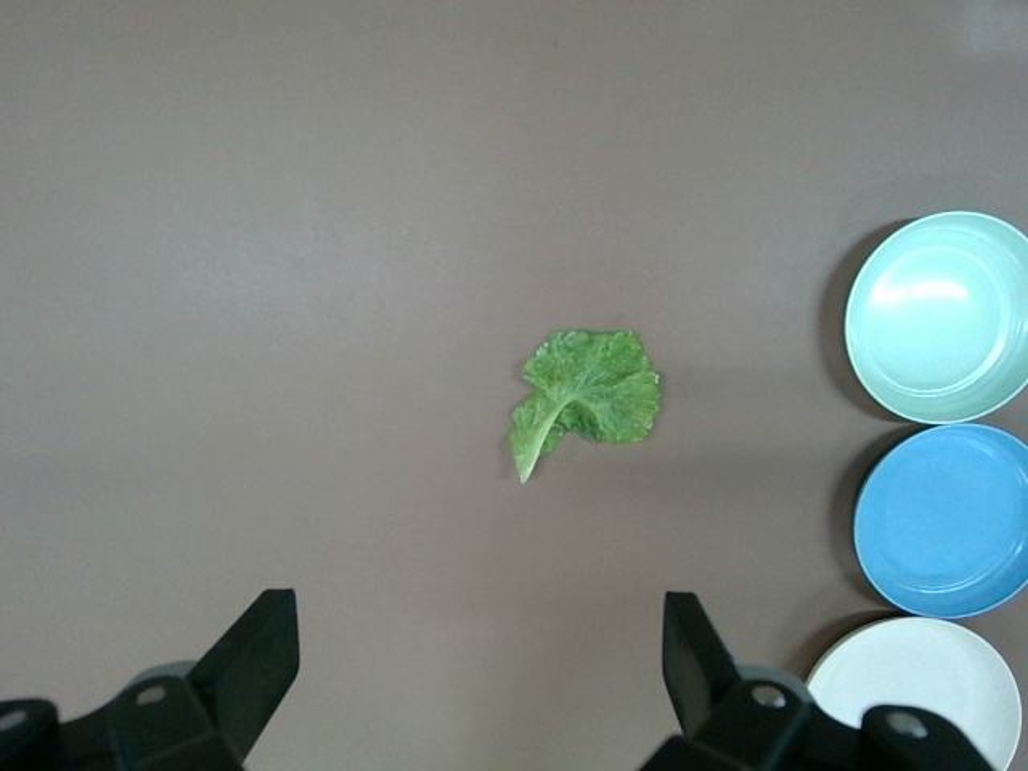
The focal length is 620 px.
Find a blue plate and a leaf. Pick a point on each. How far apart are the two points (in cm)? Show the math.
Blue plate: pixel (940, 529), depth: about 62.5 cm
Leaf: pixel (595, 378), depth: about 59.5 cm
Offset across the image: about 38.6 cm
Depth offset = 62.5 - 59.5 = 3.0 cm
Distance = sqrt(offset across the image^2 + depth offset^2) = sqrt(38.6^2 + 3.0^2) = 38.7 cm
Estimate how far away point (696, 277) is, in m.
0.599
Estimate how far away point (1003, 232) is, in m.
0.570
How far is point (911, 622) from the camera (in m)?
0.627
